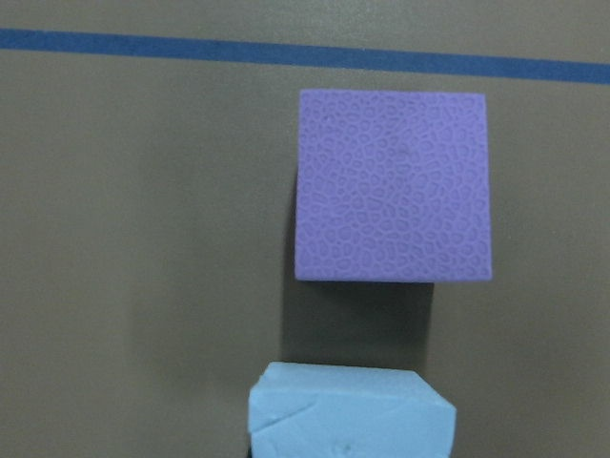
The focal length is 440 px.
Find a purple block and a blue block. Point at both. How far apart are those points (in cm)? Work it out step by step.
Purple block: at (393, 188), depth ≈ 13.9 cm
Blue block: at (312, 410), depth ≈ 12.9 cm
Difference across the image ≈ 7.1 cm
Depth difference = 13.9 - 12.9 = 1.0 cm
Total distance = sqrt(difference across the image^2 + depth difference^2) = sqrt(7.1^2 + 1.0^2) = 7.2 cm
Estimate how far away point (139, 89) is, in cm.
20.3
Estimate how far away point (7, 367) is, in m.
0.188
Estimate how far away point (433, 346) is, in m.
0.191
